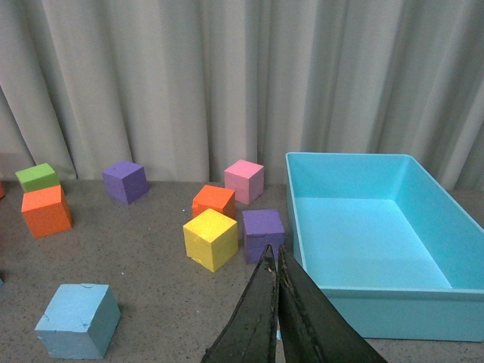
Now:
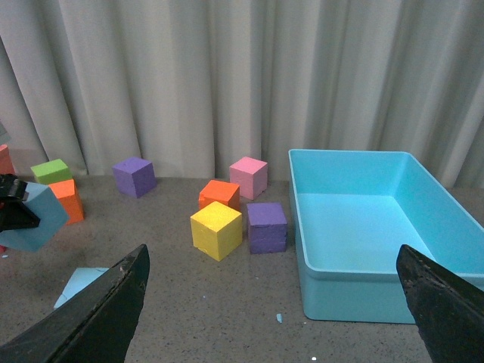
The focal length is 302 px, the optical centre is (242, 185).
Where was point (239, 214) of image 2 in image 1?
[234, 222]
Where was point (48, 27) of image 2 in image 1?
[31, 25]
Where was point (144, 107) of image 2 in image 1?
[135, 108]
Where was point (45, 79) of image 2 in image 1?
[29, 79]
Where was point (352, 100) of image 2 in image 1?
[351, 100]
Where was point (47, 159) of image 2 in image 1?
[33, 164]
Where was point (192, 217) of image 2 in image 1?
[185, 226]
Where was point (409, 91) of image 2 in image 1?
[409, 90]
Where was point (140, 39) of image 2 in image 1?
[129, 38]
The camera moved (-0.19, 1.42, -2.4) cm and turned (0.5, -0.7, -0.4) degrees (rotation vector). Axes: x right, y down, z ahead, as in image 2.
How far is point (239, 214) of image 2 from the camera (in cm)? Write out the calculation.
In image 1: (234, 222)
Lens distortion: small
Corrected for the turn = (234, 222) rotated by (-0.5, 0.7, 0.4) degrees = (237, 225)
Shift in y = 225 - 214 = 11 px
Pixels from centre = 225 - 185 = 40 px
Depth = (focal length × move down - pixels from centre × move ahead) / shift = (302 × 1.42 - 40 × (-2.4)) / 11 = (428.84 - (-96)) / 11 = 524.84 / 11 = 47.7 cm
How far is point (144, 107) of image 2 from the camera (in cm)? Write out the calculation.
In image 1: (135, 108)
Lens distortion: small
Corrected for the turn = (135, 108) rotated by (-0.5, 0.7, 0.4) degrees = (140, 110)
Shift in x = 140 - 144 = -4 px, too small to triangulate
Depth by eye ≈ 65.5 cm
